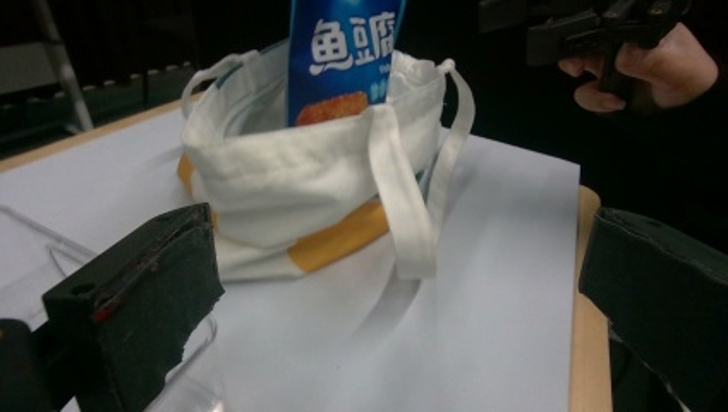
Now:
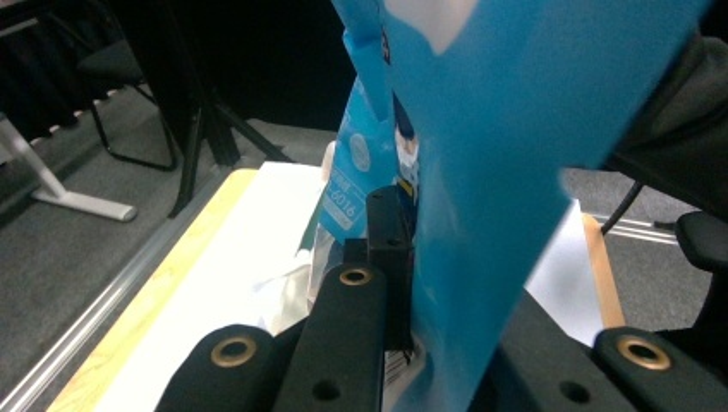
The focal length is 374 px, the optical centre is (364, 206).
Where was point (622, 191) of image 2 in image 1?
hidden
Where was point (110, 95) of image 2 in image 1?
[169, 69]
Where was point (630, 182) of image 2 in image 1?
hidden
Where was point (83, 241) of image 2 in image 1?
hidden
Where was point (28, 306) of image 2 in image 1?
hidden
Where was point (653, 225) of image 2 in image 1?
hidden
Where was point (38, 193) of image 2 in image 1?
[69, 125]
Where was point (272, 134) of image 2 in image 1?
hidden
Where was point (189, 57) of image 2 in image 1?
[241, 30]
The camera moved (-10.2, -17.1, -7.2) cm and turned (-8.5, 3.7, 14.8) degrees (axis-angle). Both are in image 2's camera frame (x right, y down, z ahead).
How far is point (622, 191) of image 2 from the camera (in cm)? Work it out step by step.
In image 1: hidden, so can't triangulate
Depth: about 139.0 cm
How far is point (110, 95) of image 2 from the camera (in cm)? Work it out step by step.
In image 1: (169, 69)
Lens distortion: small
With the camera's turn undone = (169, 69) rotated by (8.5, -3.7, -14.8) degrees = (85, 61)
Parallax in y = 61 - 95 = -34 px
Pixels from centre = 61 - 206 = -145 px
Depth = (focal length * move down - pixels from centre * move ahead) / parallax = (374 * (-17.1) - (-145) * (-7.2)) / (-34) = (-6395.4 - 1044) / (-34) = -7439.4 / (-34) = 218.8 cm
